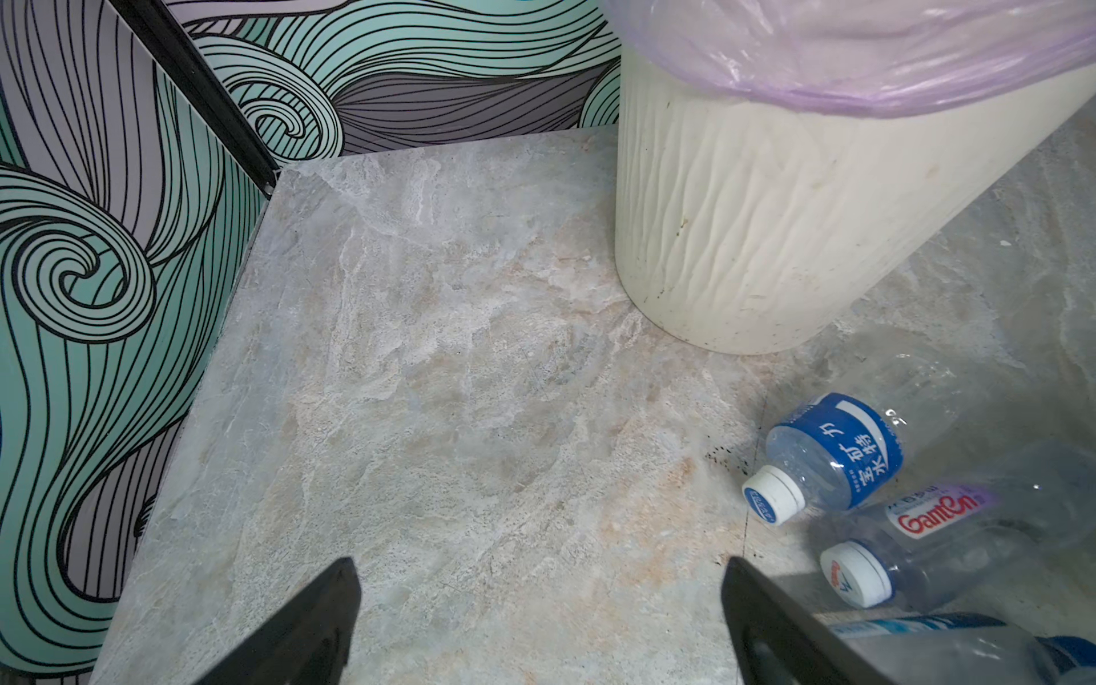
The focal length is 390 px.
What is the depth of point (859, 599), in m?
0.23
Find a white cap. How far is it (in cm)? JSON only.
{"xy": [777, 494], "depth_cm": 24.7}
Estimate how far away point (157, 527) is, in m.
0.31
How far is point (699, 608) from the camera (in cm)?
26.0
